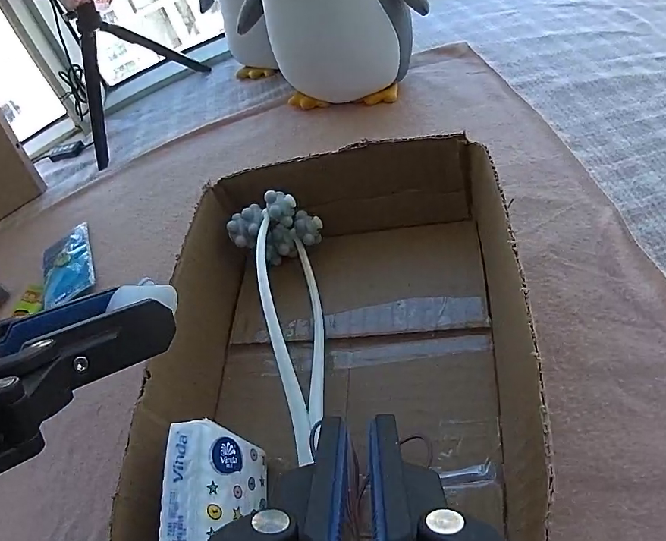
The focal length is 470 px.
**Question:** Is the spot at (x=444, y=13) farther from the camera than the spot at (x=324, y=381), or is it the other way around?
A: the spot at (x=324, y=381)
B: the spot at (x=444, y=13)
**Answer:** B

**Question:** Compare the depth of the spot at (x=504, y=334) and the spot at (x=382, y=437). Which is farther?
A: the spot at (x=382, y=437)
B: the spot at (x=504, y=334)
**Answer:** B

**Question:** Checking: how far is the spot at (x=588, y=349) from my camera right now?
A: 59.8 centimeters
B: 21.6 centimeters
C: 99.5 centimeters
D: 36.0 centimeters
**Answer:** B

**Question:** Report the depth value at the spot at (x=571, y=14).
A: 45.2 centimeters
B: 65.4 centimeters
**Answer:** A

**Question:** The spot at (x=148, y=472) is less than 40 centimeters from camera, true?
A: Yes
B: No
**Answer:** A

